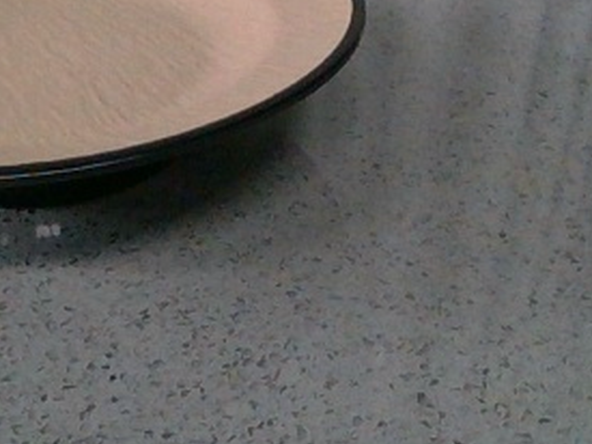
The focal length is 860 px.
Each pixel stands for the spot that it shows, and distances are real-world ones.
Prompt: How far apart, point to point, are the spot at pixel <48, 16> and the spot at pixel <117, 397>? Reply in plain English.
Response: In the real scene, the spot at pixel <48, 16> and the spot at pixel <117, 397> are separated by 18.3 centimetres, point to point.

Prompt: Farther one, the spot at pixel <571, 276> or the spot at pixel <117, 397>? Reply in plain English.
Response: Depth comparison of the spot at pixel <571, 276> and the spot at pixel <117, 397>: the farther is the spot at pixel <571, 276>.

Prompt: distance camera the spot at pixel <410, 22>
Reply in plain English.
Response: The z-distance from the camera to the spot at pixel <410, 22> is 40.0 centimetres.

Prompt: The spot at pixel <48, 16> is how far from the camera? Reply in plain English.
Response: Measured from the camera, the spot at pixel <48, 16> is 32.9 centimetres away.

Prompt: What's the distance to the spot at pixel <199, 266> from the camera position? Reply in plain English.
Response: Looking through the camera, the spot at pixel <199, 266> is about 24.7 centimetres away.

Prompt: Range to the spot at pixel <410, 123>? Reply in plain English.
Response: The spot at pixel <410, 123> lies at roughly 32.2 centimetres from the camera.

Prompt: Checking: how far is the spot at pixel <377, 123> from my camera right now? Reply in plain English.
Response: The estimated depth of the spot at pixel <377, 123> from the camera is 32.1 centimetres.

